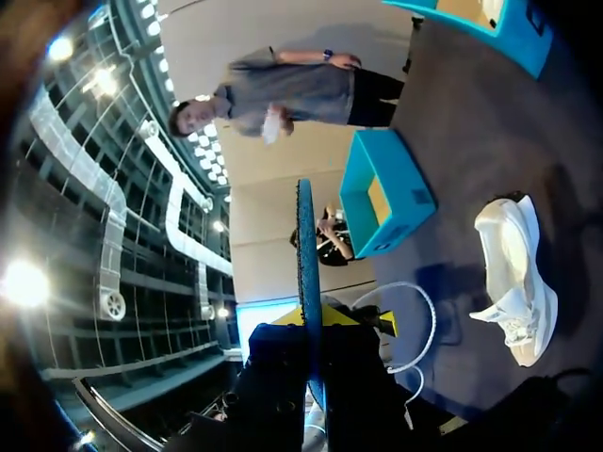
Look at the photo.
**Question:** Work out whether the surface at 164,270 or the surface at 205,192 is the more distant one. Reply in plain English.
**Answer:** Out of the surface at 164,270 and the surface at 205,192, the one further from the camera is the surface at 205,192.

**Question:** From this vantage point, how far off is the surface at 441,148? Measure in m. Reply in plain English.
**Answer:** The photo places the surface at 441,148 at a depth of 0.37 m.

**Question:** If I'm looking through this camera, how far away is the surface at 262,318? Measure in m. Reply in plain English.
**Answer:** The estimated depth of the surface at 262,318 from the camera is 1.72 m.

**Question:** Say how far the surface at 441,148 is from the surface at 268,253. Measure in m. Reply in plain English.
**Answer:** The surface at 441,148 and the surface at 268,253 are 1.95 m apart.

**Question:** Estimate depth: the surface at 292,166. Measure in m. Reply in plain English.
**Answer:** Seen from the camera, the surface at 292,166 lies at a depth of 2.33 m.

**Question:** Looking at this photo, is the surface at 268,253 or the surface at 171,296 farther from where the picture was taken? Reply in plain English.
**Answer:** Of the surface at 268,253 and the surface at 171,296, the camera is farther from the surface at 171,296.

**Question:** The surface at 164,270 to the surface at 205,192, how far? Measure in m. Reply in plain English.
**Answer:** The surface at 164,270 and the surface at 205,192 are 3.34 m apart.

